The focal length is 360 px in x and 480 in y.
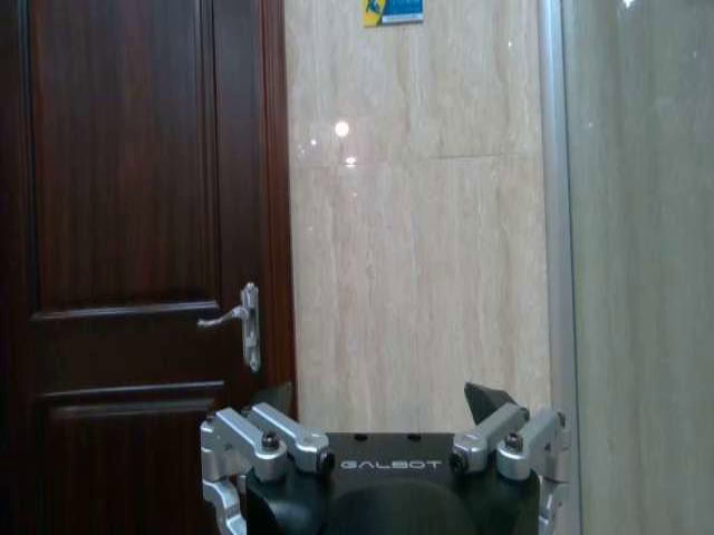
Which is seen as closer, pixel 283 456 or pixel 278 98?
pixel 283 456

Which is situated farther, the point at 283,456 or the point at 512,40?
the point at 512,40

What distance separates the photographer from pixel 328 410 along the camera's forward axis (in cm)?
71.2

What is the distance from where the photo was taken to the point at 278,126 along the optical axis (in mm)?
696

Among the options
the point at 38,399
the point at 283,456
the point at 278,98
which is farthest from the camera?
the point at 38,399

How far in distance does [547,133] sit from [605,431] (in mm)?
452

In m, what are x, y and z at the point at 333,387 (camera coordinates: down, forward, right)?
(0.168, 0.713, -0.061)

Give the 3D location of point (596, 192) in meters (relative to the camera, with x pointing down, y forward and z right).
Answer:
(-0.120, 0.705, 0.455)

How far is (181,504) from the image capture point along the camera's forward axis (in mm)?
808

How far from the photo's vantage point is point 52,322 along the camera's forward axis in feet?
2.655

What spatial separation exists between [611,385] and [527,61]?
50.8 cm

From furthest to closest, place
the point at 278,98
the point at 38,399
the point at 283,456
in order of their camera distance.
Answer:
the point at 38,399, the point at 278,98, the point at 283,456

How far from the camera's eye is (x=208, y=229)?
31.93 inches

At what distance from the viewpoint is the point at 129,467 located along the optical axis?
2.652 ft

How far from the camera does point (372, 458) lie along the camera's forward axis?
5.18 inches

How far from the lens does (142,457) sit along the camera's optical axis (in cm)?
80.8

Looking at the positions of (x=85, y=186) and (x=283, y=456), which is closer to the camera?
(x=283, y=456)

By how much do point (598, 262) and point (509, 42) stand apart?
0.371 metres

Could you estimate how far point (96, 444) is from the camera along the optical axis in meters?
0.808

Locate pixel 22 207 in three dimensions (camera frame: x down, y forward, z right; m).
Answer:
(-0.113, 0.811, -0.778)

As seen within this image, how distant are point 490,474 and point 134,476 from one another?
0.932m

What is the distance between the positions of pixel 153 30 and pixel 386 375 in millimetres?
781

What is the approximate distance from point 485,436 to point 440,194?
2.008 feet
